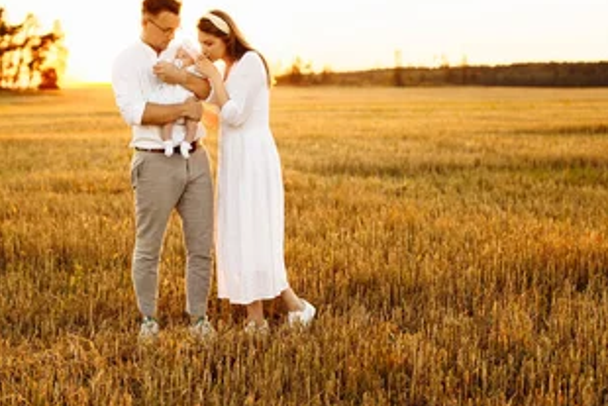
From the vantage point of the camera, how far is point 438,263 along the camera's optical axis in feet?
30.7

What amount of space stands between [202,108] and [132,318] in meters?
2.09

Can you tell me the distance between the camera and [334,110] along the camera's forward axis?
5845cm

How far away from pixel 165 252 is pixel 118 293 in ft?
6.99

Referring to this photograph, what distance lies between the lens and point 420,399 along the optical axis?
18.0ft

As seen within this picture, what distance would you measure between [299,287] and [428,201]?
6.92m

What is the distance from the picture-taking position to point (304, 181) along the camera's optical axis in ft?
57.2

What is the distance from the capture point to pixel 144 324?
683cm

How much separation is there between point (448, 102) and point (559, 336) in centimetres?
6673

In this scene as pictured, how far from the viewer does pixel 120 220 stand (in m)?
12.3

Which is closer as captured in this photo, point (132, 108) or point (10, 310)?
point (132, 108)

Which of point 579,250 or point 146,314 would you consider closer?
point 146,314

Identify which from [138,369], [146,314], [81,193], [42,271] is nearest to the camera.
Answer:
[138,369]

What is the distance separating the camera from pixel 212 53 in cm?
636

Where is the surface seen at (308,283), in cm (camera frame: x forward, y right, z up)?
(861, 4, -76)

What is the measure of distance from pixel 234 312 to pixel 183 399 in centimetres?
251

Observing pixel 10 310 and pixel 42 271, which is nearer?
pixel 10 310

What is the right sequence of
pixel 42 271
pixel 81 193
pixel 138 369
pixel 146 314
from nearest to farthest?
pixel 138 369 < pixel 146 314 < pixel 42 271 < pixel 81 193

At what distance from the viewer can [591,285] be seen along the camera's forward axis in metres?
8.49

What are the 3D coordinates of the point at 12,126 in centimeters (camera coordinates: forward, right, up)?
(4217, -1392, 364)

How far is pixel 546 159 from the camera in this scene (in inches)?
892

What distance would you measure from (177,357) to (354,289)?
117 inches

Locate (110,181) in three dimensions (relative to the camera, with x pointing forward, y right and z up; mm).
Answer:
(17582, -3805, 422)
